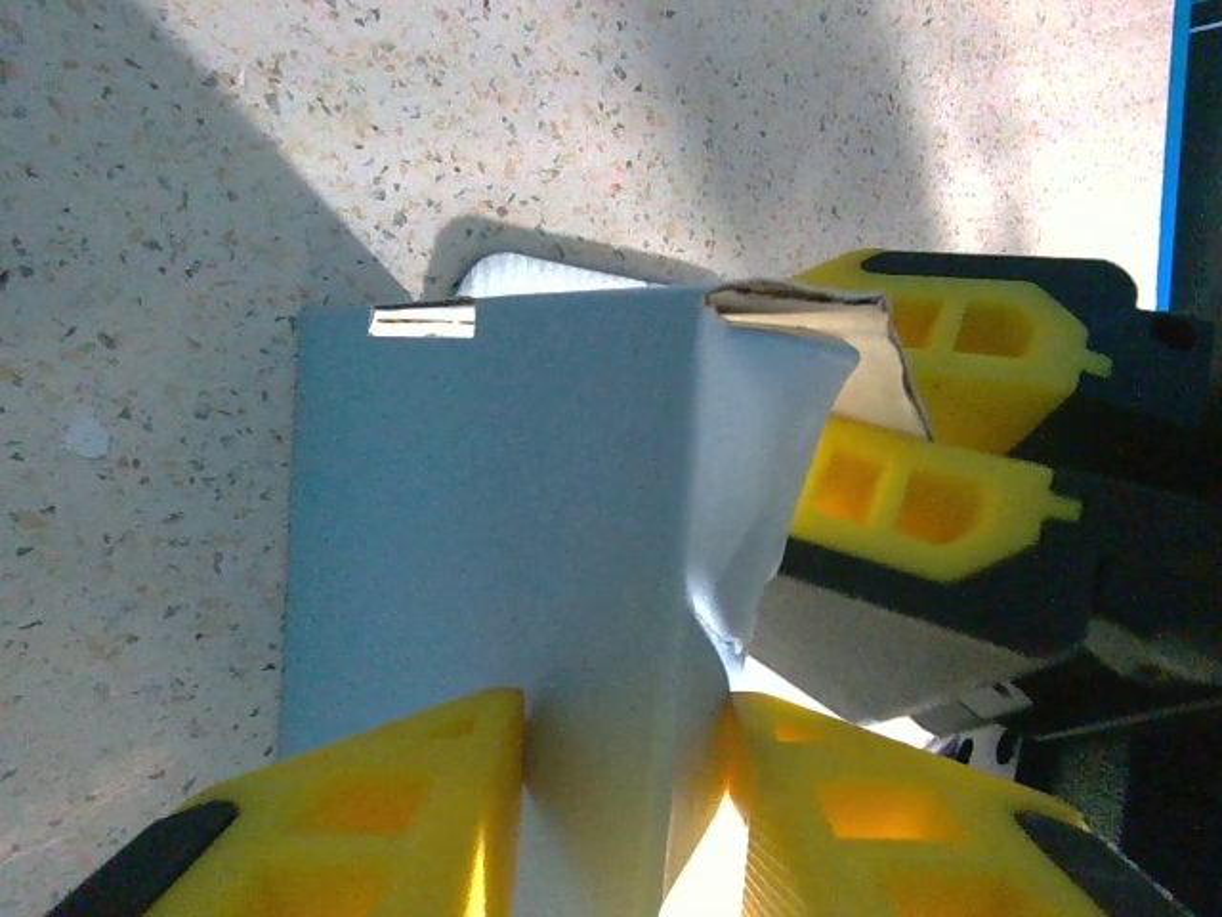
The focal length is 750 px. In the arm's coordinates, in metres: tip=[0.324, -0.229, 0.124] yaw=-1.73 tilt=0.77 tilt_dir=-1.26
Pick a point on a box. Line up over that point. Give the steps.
Box: at (478, 516)
Going straight down, the gripper lands at: (620, 730)
Gap right in the image ≈ -0.007 m
Gap up in the image ≈ 0.024 m
Image right, in the arm's axes = (cos(yaw), sin(yaw)) = (cos(-1.73), sin(-1.73)) = (-0.159, -0.987)
Image up, in the arm's axes = (-sin(yaw), cos(yaw)) = (0.987, -0.159)
Move = gap right × image right + gap up × image up = -0.007 × (-0.159, -0.987) + 0.024 × (0.987, -0.159) = (0.025, 0.003) m
Goal = tip + move = (0.324, -0.229) + (0.025, 0.003) = (0.349, -0.226) m
Length of the move = √(0.025² + 0.003²) = 0.025 m
Lined up to begin with (within 0.02 m)? 0.025 ≥ 0.02, so no
